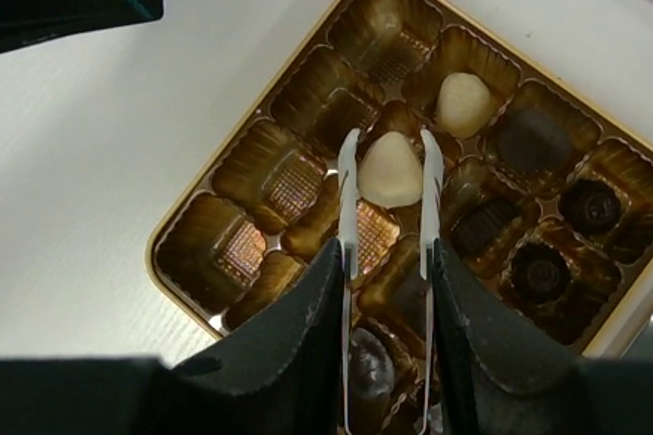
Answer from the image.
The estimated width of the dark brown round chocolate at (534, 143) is 32 mm.
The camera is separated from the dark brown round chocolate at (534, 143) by 261 mm.
